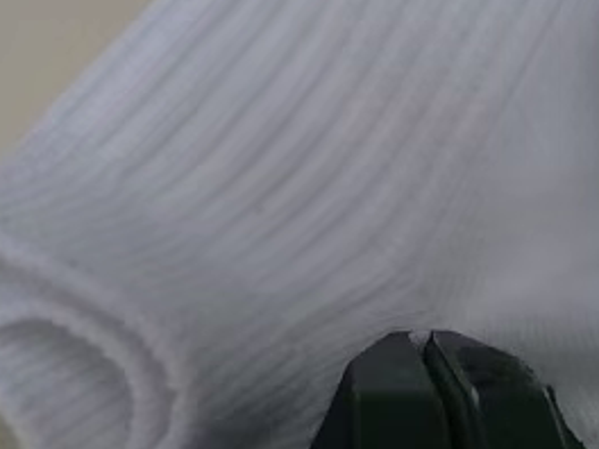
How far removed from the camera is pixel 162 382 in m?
0.082

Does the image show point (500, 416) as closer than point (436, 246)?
Yes

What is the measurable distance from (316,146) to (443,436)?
0.040 m

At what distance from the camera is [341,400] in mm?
73

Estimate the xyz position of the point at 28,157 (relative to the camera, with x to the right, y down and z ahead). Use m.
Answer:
(-0.029, -0.007, 0.098)

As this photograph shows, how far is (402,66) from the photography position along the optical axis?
10.2 cm

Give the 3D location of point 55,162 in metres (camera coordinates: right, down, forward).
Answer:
(-0.026, -0.006, 0.097)

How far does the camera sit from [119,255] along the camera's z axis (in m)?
0.088

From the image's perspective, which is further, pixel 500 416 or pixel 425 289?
pixel 425 289

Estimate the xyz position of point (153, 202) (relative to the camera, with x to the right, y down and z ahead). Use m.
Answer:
(-0.015, -0.002, 0.093)

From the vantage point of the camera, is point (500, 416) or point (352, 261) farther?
point (352, 261)

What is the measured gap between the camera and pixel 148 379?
0.270ft

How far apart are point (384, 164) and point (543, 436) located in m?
0.040

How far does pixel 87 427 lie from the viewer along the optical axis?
0.274 feet

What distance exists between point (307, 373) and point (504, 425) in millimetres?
24

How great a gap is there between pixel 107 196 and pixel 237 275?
1.6 cm

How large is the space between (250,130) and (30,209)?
2.4 cm

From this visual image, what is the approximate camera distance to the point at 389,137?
0.326 feet

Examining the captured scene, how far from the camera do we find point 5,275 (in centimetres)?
8.8

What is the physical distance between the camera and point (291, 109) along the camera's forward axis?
0.323ft

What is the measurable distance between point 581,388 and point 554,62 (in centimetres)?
3.9
